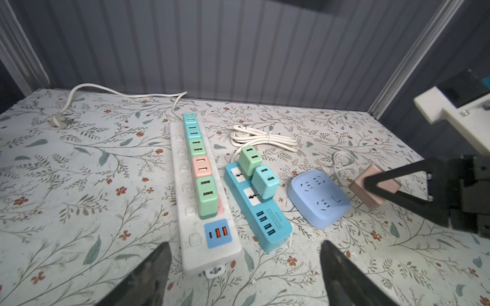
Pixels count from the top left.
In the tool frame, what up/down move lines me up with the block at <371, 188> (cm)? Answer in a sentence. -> The up/down offset of the block at <371, 188> from the tool axis, in the gripper's frame, is 5.1 centimeters down.
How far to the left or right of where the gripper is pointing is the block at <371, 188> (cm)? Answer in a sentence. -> The side offset from the fingertips to the block at <371, 188> works out to 16.7 centimeters to the right.
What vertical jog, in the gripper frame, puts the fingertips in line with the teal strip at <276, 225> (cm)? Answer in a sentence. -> In the gripper's frame, the vertical correction needed to align with the teal strip at <276, 225> is 12.5 centimeters down.
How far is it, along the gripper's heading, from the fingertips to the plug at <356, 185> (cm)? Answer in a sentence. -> To be level with the plug at <356, 185>, the gripper must still advance 13.2 centimeters.
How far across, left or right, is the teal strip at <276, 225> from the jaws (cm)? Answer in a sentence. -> The side offset from the fingertips to the teal strip at <276, 225> works out to 5.0 centimeters to the right.
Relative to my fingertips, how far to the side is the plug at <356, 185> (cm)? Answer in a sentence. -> Lining my fingers up with the plug at <356, 185> takes a sideways move of 15.8 centimeters to the right.
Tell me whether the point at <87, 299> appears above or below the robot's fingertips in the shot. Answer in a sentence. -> The point at <87, 299> appears below the robot's fingertips in the shot.
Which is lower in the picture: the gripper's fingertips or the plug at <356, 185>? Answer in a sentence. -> The gripper's fingertips are lower in the picture.
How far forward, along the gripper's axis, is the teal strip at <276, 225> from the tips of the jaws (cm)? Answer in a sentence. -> In the gripper's forward direction, the gap from the tips to the teal strip at <276, 225> measures 13.0 centimeters.
